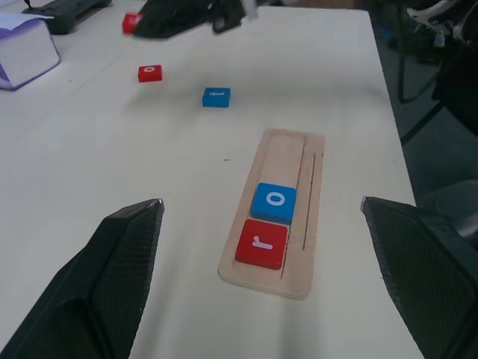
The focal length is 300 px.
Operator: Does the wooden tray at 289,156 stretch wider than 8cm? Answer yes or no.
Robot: No
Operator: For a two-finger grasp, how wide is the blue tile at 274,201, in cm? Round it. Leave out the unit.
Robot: 3
